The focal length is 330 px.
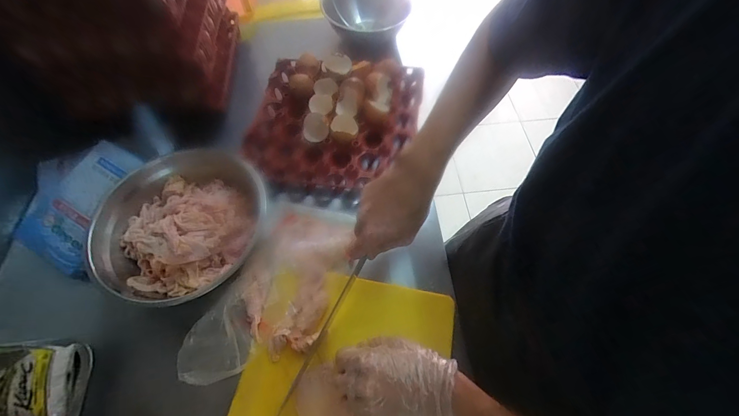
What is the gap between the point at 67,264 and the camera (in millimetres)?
467

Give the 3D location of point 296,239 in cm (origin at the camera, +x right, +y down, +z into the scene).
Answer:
(-10.5, 4.5, 48.0)

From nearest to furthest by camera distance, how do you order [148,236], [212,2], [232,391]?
[232,391], [148,236], [212,2]

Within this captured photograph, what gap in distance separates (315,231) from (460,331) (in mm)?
240

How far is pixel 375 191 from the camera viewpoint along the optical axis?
1.241 ft

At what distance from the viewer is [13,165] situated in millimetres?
536

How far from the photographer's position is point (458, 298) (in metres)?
0.433

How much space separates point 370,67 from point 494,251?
38.7cm

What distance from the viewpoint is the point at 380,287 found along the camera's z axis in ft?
1.443

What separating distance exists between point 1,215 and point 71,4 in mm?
355

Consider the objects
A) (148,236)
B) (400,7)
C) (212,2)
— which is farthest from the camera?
(400,7)

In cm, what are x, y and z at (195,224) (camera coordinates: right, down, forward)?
(-23.5, 2.2, 45.1)

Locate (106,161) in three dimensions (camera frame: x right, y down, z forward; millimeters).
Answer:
(-406, -72, 514)

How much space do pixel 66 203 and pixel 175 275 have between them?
0.216 m

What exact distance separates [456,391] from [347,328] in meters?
0.160

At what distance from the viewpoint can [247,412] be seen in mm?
385

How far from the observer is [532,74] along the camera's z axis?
36.2cm

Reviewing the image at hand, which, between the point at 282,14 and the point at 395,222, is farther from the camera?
the point at 282,14

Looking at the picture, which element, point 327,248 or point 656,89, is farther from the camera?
point 327,248

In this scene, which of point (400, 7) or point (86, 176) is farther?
point (400, 7)

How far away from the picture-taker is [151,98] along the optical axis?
0.554 metres

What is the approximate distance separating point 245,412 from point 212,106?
0.479 meters

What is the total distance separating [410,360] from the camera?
13.16 inches
